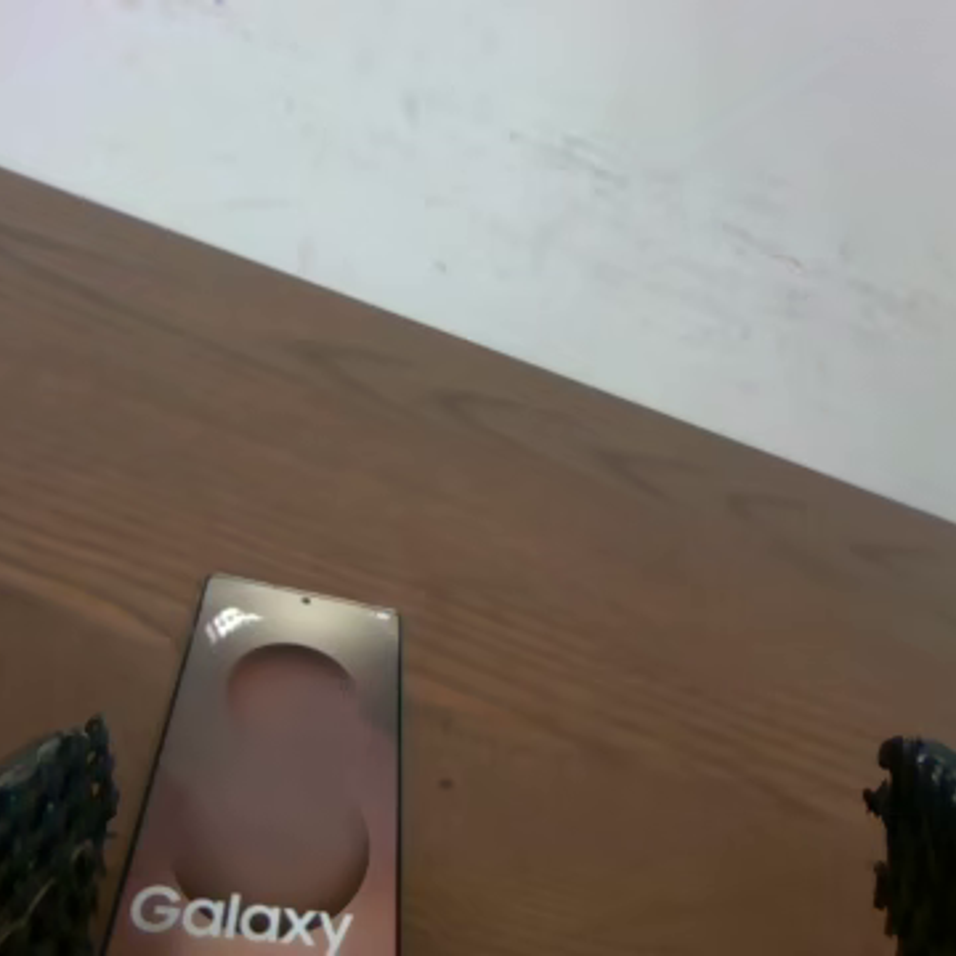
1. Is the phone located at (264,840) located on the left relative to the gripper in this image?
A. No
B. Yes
B
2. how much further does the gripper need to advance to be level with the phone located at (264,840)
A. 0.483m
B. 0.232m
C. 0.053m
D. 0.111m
D
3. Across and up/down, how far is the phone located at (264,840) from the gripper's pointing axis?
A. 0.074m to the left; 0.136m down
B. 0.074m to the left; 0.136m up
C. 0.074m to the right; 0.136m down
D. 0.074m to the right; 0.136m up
A
